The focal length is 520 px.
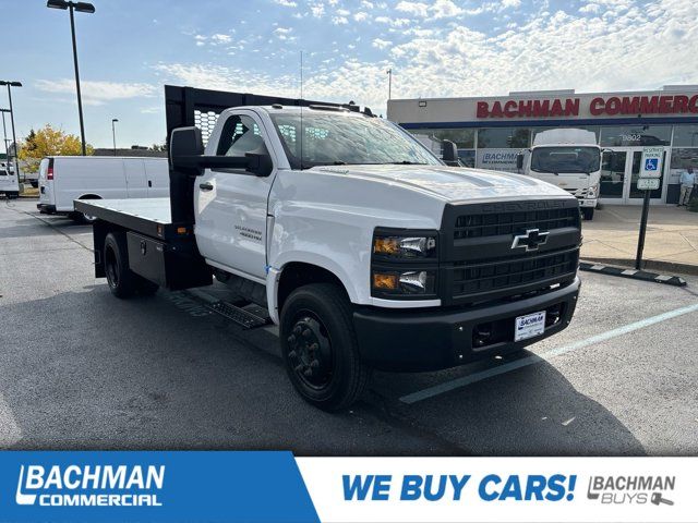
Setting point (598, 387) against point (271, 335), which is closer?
point (598, 387)

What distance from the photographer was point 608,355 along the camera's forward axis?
4.73m

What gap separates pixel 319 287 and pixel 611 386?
247 cm

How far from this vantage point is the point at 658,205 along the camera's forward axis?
66.8 feet

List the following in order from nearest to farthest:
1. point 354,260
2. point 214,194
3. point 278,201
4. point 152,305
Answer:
point 354,260, point 278,201, point 214,194, point 152,305

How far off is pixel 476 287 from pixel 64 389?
10.5ft

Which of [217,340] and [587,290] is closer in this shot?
[217,340]

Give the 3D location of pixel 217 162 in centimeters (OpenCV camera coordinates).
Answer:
(-97, -73, 389)

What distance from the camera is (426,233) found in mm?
2986

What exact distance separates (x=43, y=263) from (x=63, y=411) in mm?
6779

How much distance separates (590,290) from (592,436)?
4.21 meters

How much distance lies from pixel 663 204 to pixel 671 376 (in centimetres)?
1932

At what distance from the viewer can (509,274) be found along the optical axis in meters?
3.36

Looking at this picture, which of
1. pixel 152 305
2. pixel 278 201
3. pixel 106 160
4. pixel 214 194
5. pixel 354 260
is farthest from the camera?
pixel 106 160

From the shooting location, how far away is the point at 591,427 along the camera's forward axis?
3.45 m

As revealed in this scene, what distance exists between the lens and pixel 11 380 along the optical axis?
4215 millimetres

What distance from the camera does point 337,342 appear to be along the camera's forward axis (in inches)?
131

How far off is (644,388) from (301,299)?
2761mm

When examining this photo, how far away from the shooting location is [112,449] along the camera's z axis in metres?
3.18

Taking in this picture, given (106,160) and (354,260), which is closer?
(354,260)

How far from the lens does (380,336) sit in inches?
121

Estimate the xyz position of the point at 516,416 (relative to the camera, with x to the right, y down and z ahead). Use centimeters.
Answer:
(116, 108, 363)

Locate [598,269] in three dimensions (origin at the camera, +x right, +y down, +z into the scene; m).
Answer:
(3.97, 0.13, 8.35)
